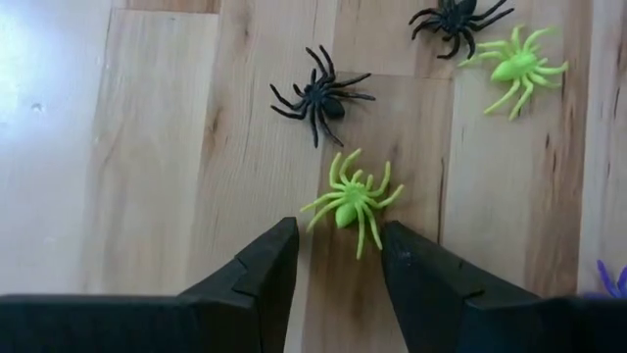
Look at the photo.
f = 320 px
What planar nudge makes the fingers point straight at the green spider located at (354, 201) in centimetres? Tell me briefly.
0.1 centimetres to the right and 1.7 centimetres up.
